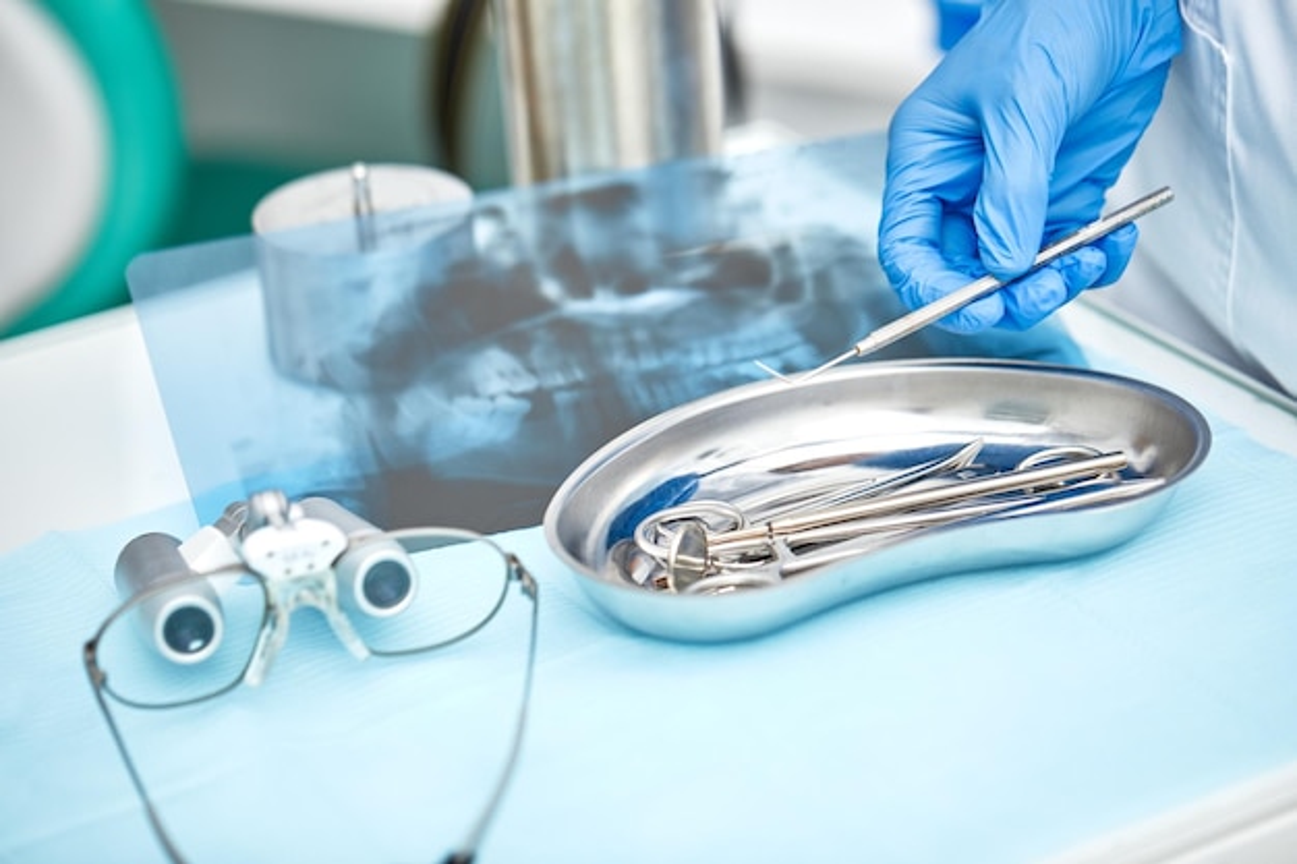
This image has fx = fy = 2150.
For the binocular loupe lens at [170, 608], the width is 2.1 centimeters.
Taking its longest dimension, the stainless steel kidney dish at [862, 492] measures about 19.4 centimeters.
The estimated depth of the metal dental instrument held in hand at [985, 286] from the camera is 66.8 centimeters.
